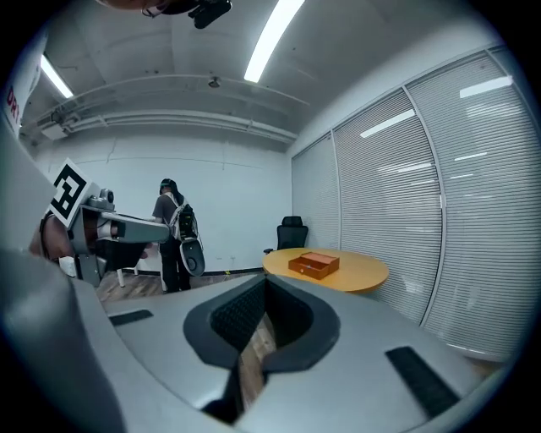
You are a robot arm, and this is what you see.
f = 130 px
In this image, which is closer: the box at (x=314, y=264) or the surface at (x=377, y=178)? Going with the box at (x=314, y=264).
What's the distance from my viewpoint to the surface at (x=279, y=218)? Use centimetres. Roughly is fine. That's 273 cm.
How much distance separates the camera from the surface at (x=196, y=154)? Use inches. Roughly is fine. 85 in.
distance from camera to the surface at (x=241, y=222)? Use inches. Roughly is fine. About 97 in from the camera.
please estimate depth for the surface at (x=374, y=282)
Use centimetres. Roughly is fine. 54 cm or so.
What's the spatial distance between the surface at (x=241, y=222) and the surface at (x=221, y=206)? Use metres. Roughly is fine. They're about 0.48 m apart.
